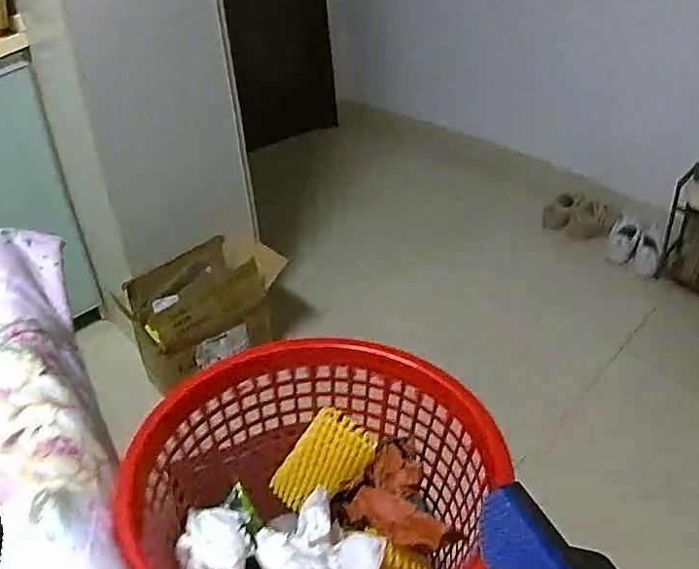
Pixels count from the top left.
Give me the range from the camera to the spot at (382, 373). Roughly is fine.
Answer: 0.4 m
Give me the range from the camera to the spot at (513, 194). Roughly is fine.
Answer: 2.0 m
Give me the range from the camera to the spot at (531, 131). Roughly is fine.
Answer: 2.0 m
Give me the range from the camera to the spot at (637, 20). Roughly is fine.
Answer: 1.5 m
Give me the range from the camera to the spot at (254, 166). Roughly is fine.
Answer: 2.2 m
Give me the range from the camera to the spot at (535, 59). Roughly is fine.
Answer: 1.8 m
From where this photo was taken, how far away is the spot at (298, 444)? Roughly is fine.
Answer: 0.4 m
